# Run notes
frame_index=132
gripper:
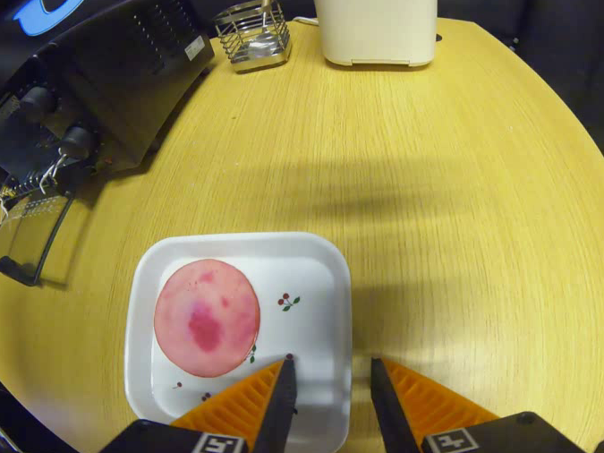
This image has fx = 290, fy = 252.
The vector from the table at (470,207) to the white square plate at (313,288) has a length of 123 millimeters.
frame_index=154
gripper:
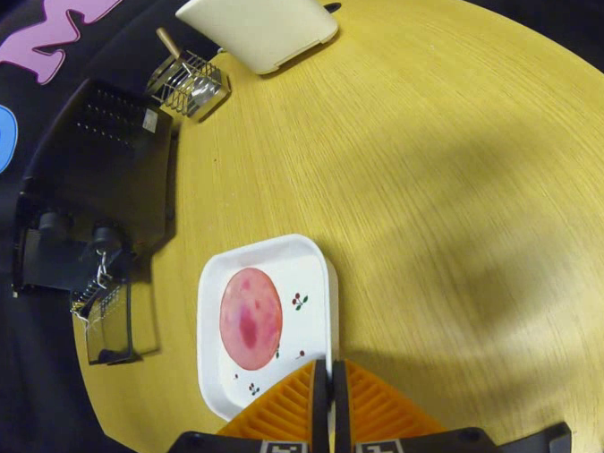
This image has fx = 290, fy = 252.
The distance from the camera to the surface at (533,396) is 96 millimeters.
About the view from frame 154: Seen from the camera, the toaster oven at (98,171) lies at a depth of 263 millimeters.
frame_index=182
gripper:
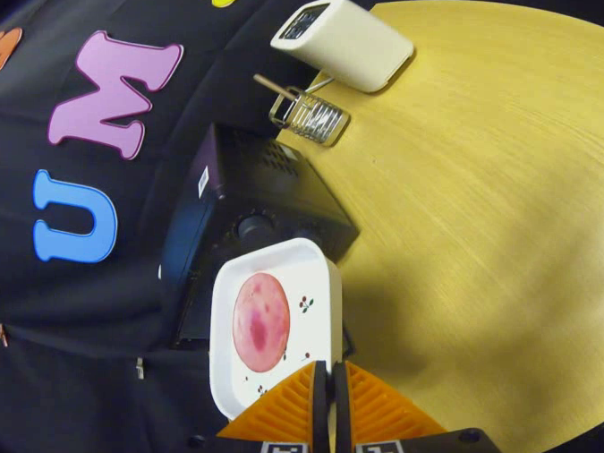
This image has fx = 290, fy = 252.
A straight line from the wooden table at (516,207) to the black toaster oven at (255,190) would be 252 millimeters long.
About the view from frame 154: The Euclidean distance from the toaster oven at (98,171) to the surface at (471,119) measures 356 millimeters.
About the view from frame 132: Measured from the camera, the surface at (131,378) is 151 millimeters away.
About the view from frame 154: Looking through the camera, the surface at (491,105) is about 164 millimeters away.
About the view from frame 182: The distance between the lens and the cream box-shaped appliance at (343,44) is 315 millimeters.
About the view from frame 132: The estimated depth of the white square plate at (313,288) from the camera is 171 millimeters.
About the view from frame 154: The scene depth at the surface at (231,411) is 178 millimeters.
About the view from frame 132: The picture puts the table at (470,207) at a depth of 177 millimeters.
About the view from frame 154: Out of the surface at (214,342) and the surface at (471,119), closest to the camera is the surface at (471,119).
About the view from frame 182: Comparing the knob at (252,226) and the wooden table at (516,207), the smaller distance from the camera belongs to the wooden table.
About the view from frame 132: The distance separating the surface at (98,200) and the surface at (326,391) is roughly 308 millimeters.
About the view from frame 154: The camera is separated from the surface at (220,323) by 228 millimeters.
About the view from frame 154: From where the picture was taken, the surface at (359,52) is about 257 millimeters away.
